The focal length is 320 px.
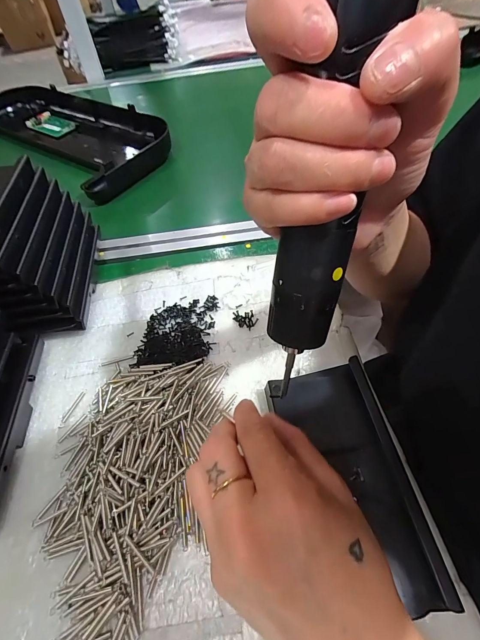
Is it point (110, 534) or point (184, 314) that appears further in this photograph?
point (184, 314)

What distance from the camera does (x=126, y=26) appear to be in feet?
2.69

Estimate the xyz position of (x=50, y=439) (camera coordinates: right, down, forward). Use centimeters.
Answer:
(-16.8, 10.7, 26.8)

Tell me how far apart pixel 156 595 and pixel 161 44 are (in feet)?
3.60

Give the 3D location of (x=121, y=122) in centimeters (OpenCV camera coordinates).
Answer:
(-23.1, -37.6, 61.8)

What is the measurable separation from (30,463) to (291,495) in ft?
0.80

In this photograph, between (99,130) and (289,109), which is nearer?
(289,109)

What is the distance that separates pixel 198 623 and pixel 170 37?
3.722ft

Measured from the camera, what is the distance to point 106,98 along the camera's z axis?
78.8 centimetres

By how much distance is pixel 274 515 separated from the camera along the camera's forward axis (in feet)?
0.41

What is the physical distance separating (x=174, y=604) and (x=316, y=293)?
0.727ft

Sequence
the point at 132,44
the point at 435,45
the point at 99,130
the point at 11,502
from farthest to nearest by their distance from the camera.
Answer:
the point at 132,44 > the point at 99,130 > the point at 11,502 > the point at 435,45

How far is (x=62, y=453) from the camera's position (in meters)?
0.26

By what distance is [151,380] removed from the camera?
284mm

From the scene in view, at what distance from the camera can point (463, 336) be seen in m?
0.23

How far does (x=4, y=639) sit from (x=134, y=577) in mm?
90

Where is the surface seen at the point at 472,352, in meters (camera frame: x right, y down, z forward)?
(0.160, 0.024, 0.225)

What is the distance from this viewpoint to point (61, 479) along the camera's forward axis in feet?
0.81

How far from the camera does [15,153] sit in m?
0.64

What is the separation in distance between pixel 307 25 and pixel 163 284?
298 mm

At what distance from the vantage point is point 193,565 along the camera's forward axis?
0.21m

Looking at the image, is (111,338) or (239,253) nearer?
(111,338)

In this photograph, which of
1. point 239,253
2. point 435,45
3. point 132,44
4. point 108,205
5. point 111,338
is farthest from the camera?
point 132,44
